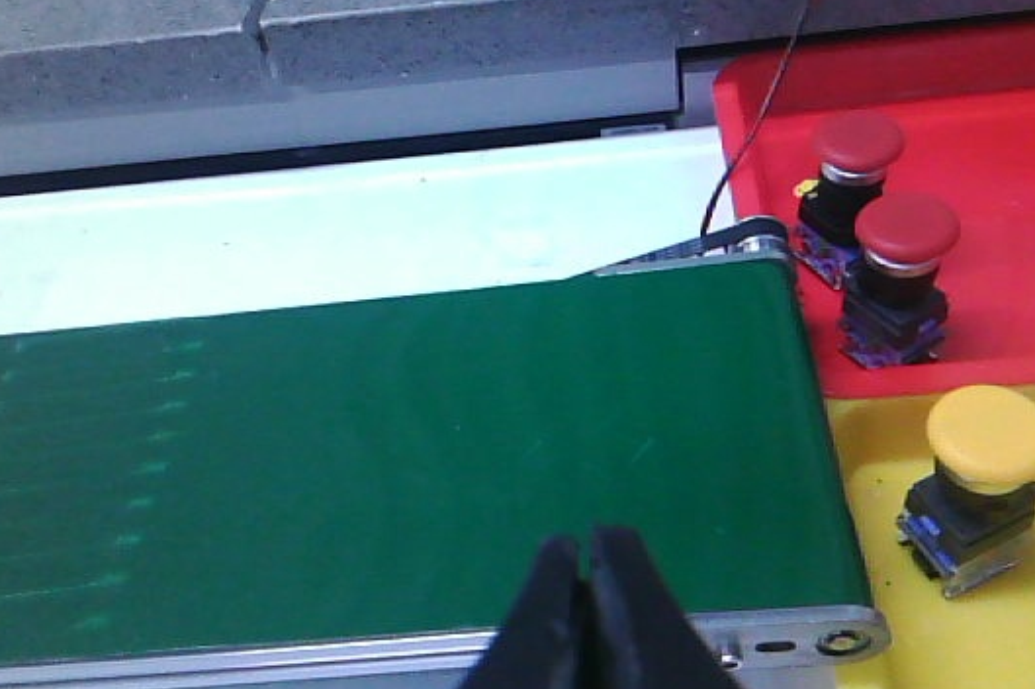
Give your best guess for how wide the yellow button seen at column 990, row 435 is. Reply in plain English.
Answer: The breadth of the yellow button seen at column 990, row 435 is about 35mm.
